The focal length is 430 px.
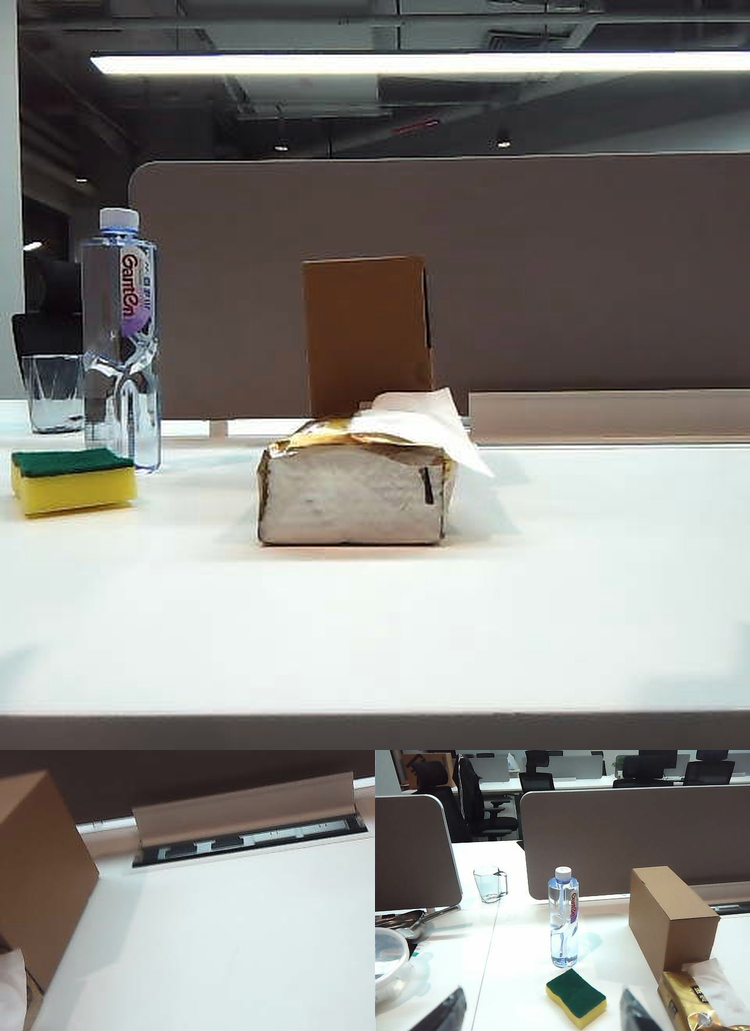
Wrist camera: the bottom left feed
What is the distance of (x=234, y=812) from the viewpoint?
28.92 inches

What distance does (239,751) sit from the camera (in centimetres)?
70.7

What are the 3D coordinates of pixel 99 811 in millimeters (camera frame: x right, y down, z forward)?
(-155, -141, 802)

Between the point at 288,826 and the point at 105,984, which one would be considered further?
the point at 288,826

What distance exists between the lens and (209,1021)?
1.429 feet

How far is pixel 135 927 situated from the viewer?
58.5 cm

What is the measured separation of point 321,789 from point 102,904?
15.44 inches

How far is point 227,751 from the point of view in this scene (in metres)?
0.709

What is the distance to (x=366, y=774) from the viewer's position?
0.714 metres

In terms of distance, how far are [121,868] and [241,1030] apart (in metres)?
0.376

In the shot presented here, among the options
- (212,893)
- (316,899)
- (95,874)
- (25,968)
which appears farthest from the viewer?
(95,874)

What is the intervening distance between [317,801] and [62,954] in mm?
460

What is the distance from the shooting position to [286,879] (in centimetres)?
59.2

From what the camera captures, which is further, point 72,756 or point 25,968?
point 72,756

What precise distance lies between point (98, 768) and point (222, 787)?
0.209 meters

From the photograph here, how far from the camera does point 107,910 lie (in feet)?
2.066

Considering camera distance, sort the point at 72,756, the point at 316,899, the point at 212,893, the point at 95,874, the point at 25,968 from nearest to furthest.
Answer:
1. the point at 25,968
2. the point at 316,899
3. the point at 212,893
4. the point at 95,874
5. the point at 72,756

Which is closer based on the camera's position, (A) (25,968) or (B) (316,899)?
(A) (25,968)

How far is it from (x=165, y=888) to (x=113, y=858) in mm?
149

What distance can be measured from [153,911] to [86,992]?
0.144 metres

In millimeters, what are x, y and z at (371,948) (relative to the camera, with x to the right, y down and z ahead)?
(202, 64, 458)

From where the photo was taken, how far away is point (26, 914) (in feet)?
1.671

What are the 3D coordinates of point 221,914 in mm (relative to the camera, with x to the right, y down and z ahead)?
(45, 31, 565)
